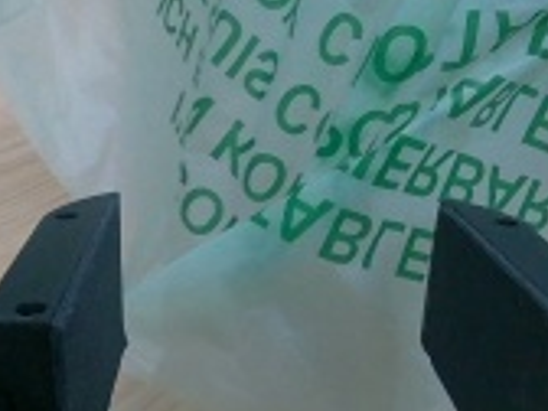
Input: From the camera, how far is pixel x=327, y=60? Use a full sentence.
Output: From where the picture was taken, pixel x=327, y=60 is about 13.6 cm away.
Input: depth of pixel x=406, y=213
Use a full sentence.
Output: The distance from the camera to pixel x=406, y=213 is 13.3 cm.
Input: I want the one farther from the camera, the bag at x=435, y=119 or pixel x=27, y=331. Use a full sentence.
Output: In terms of distance to the camera, between the bag at x=435, y=119 and pixel x=27, y=331 the larger belongs to the bag at x=435, y=119.
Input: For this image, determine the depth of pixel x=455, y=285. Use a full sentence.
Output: In this image, the depth of pixel x=455, y=285 is roughly 10.1 cm.
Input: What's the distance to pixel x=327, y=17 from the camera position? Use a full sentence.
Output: The distance between the lens and pixel x=327, y=17 is 13.4 cm.
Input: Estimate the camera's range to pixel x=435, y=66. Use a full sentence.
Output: Pixel x=435, y=66 lies at roughly 13.5 cm from the camera.
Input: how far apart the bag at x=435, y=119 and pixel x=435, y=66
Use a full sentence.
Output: The distance from the bag at x=435, y=119 to pixel x=435, y=66 is 1.0 cm.
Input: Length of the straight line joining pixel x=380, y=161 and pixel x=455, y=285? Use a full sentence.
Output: A straight line from pixel x=380, y=161 to pixel x=455, y=285 would be 4.3 cm long.
